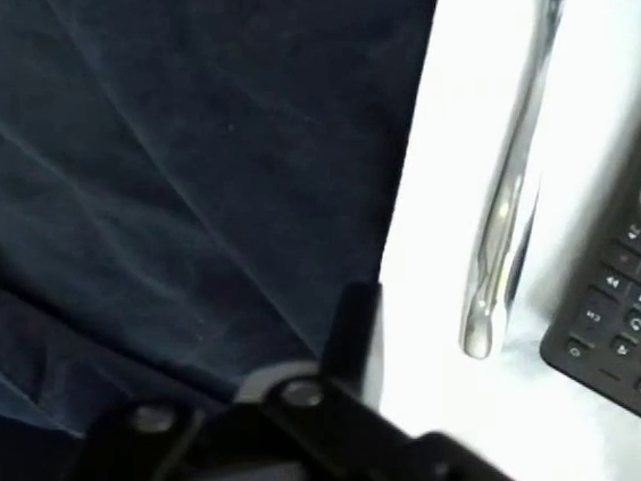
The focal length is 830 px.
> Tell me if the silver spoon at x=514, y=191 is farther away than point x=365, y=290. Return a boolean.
true
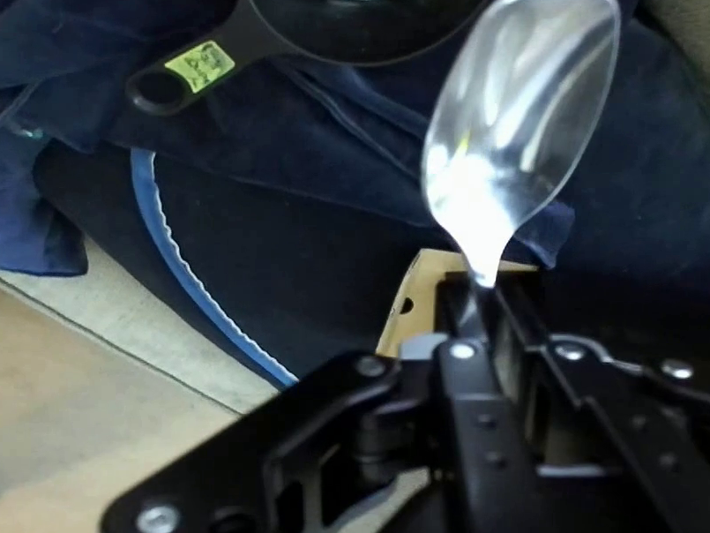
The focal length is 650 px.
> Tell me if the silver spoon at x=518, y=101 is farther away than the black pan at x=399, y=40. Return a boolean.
false
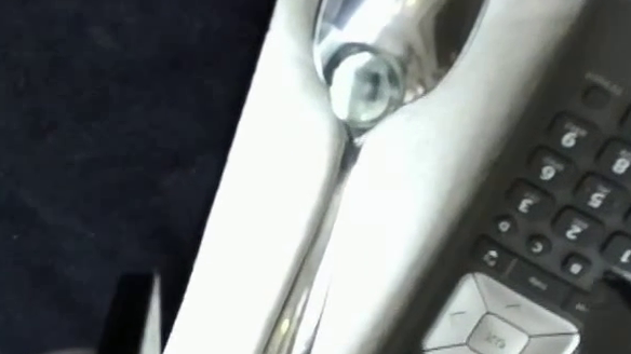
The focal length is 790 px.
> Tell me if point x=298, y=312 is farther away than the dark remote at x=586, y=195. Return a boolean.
true
